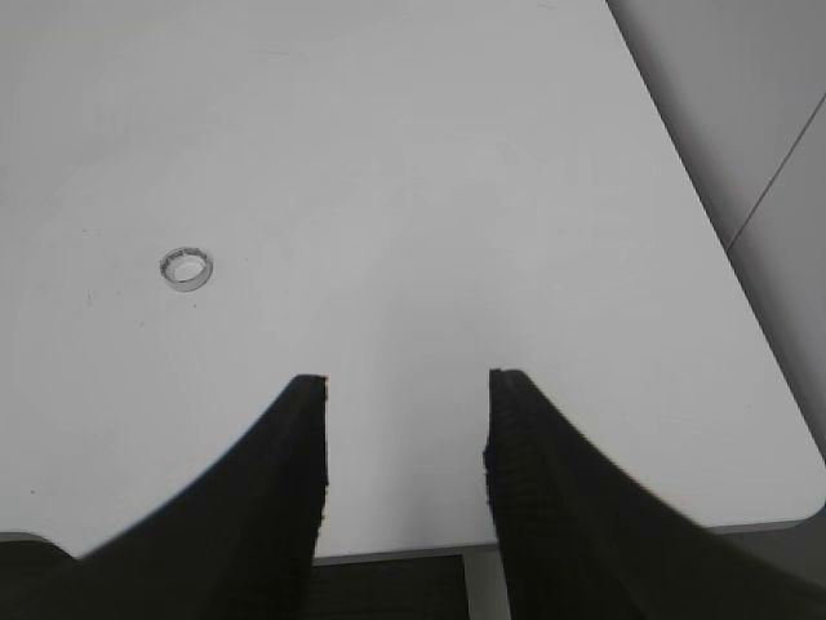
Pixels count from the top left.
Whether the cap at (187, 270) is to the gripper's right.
no
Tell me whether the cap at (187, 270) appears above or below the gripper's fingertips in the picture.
above
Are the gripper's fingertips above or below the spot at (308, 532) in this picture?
above
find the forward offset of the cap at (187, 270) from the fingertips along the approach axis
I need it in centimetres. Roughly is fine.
30
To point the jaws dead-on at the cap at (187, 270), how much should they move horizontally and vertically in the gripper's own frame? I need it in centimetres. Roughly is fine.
left: 14, down: 9
